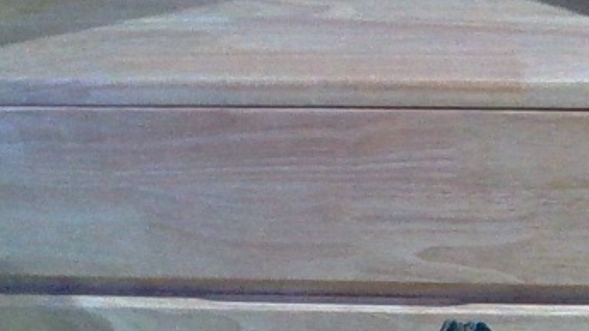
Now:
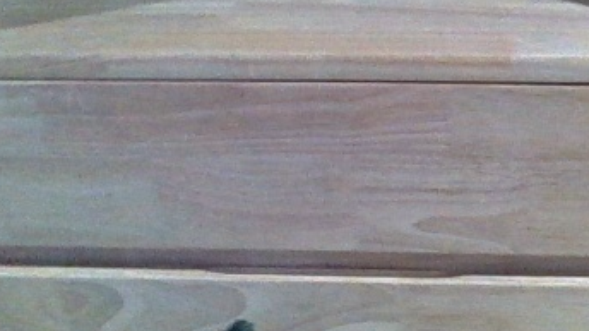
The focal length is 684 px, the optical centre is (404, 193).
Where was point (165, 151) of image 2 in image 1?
[154, 179]
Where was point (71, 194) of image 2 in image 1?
[56, 223]
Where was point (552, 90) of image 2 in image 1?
[565, 116]
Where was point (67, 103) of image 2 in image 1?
[49, 130]
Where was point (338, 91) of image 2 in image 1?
[336, 118]
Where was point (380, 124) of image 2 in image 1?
[382, 151]
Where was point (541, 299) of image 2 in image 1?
[552, 328]
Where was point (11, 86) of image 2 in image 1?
out of view
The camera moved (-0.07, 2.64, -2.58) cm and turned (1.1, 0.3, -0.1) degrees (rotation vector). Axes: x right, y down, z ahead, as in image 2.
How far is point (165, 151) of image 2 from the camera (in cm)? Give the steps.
In image 1: (154, 179)
Lens distortion: small
Without the rotation = (154, 179) rotated by (-1.1, -0.3, 0.1) degrees = (150, 192)
Shift in y = 192 − 151 = 41 px
Pixels from centre = 192 − 193 = -1 px
Depth = (focal length × move down − pixels from centre × move ahead) ÷ shift = (684 × 2.64 − (-1) × (-2.58)) ÷ 41 = (1805.76 − 2.58) ÷ 41 = 1803.18 ÷ 41 = 44.0 cm
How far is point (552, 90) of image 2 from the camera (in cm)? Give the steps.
In image 1: (565, 116)
Lens distortion: small
Without the rotation = (565, 116) rotated by (-1.1, -0.3, 0.1) degrees = (561, 130)
Shift in y = 130 − 90 = 40 px
Pixels from centre = 130 − 193 = -63 px
Depth = (focal length × move down − pixels from centre × move ahead) ÷ shift = (684 × 2.64 − (-63) × (-2.58)) ÷ 40 = (1805.76 − 162.54) ÷ 40 = 1643.22 ÷ 40 = 41.1 cm
